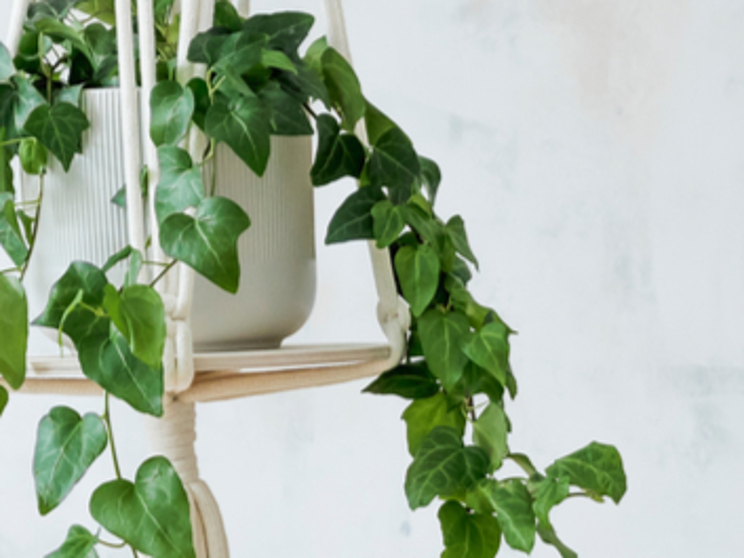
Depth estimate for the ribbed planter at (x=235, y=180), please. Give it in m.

The camera is 1.061 m from the ribbed planter at (x=235, y=180).

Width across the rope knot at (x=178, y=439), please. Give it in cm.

roughly 2.6 cm

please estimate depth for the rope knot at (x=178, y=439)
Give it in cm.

About 107.0 cm.

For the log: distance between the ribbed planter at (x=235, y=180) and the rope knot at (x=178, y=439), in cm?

Around 14.3 cm.

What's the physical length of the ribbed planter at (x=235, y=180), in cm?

Best guess, 15.1 cm.

